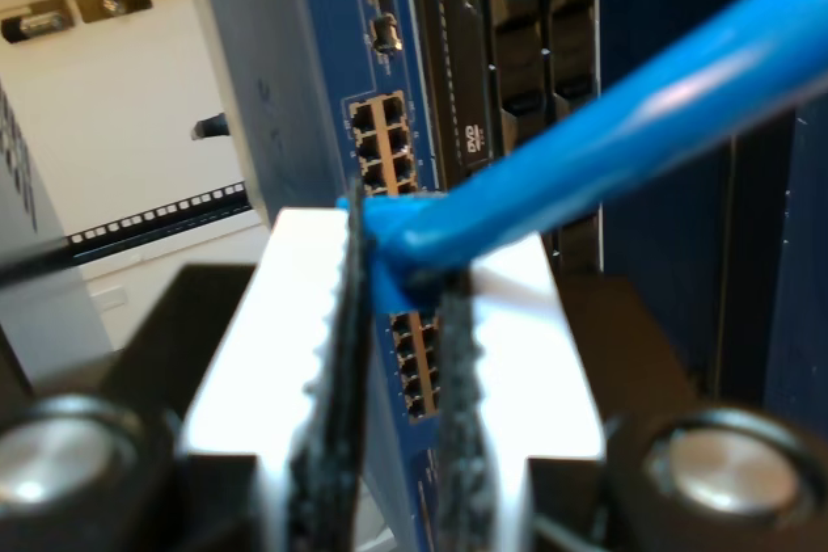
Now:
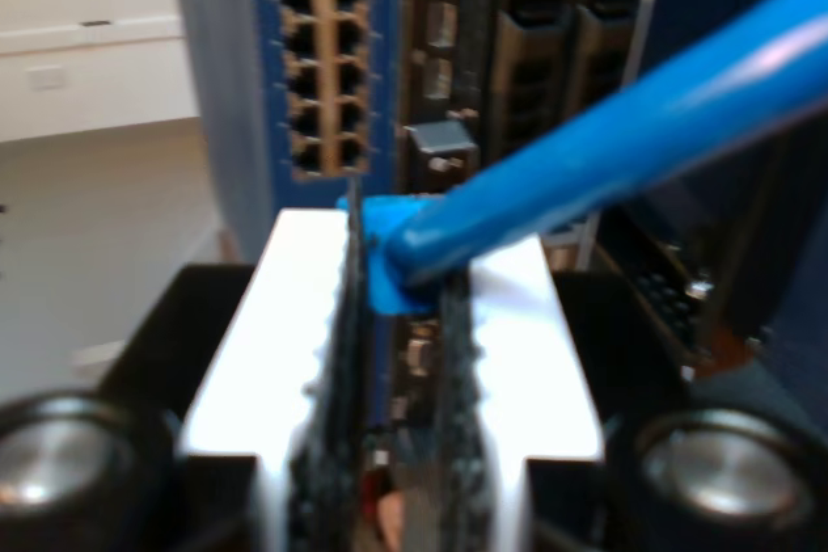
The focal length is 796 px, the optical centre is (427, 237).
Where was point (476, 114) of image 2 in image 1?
hidden
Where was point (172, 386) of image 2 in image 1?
on the gripper
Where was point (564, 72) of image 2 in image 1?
hidden
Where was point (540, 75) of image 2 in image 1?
hidden
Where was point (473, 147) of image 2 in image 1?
hidden
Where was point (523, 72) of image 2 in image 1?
hidden
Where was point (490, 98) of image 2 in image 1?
hidden
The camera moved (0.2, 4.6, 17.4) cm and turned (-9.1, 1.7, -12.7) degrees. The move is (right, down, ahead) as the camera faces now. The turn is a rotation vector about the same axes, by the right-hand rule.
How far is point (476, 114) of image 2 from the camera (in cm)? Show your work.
Same point in image 1: hidden, so can't triangulate
Depth by eye ≈ 27.6 cm
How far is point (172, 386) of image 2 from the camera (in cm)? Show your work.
Same point in image 1: it moves with the camera, so can't triangulate
Depth by eye ≈ 7.4 cm
